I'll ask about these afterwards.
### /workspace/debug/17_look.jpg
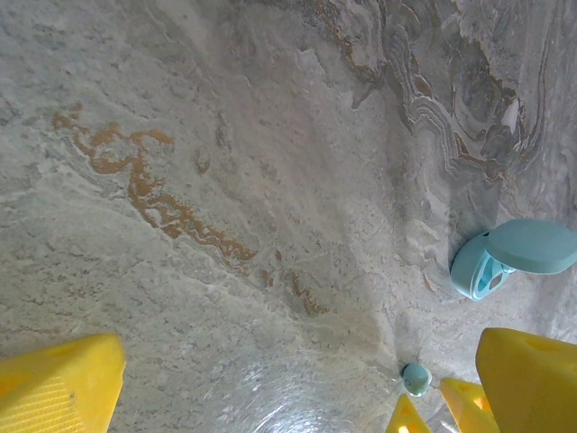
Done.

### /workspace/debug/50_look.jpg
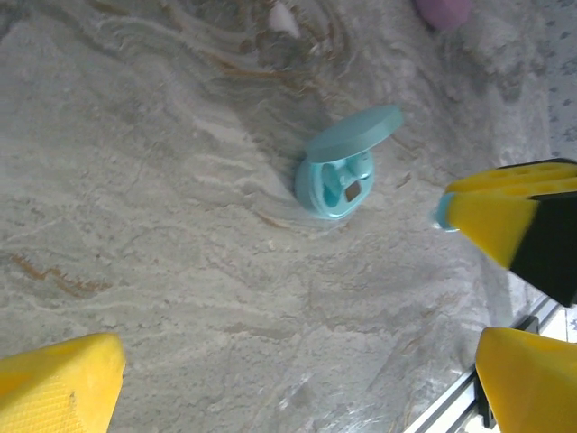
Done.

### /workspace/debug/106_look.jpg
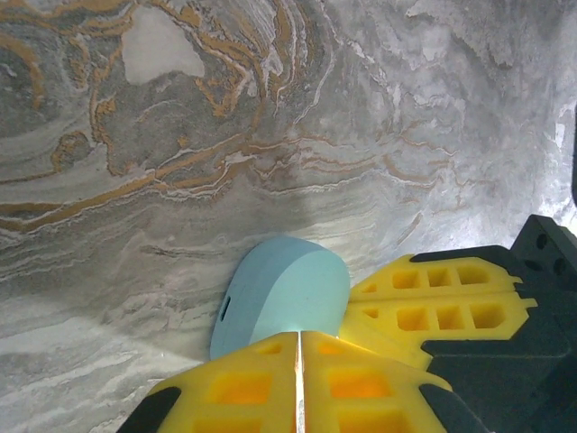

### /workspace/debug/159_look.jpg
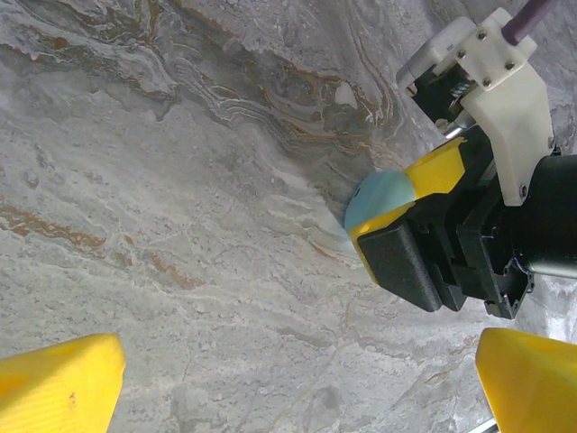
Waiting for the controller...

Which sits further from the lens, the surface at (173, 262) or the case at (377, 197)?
I'd go with the case at (377, 197).
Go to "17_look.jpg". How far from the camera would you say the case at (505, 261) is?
19.1 cm.
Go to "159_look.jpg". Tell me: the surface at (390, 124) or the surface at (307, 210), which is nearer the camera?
The surface at (307, 210) sits closer.
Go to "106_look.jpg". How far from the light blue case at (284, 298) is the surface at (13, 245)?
I'd say 7.0 cm.
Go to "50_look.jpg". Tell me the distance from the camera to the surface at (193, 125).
Looks like 16.0 cm.
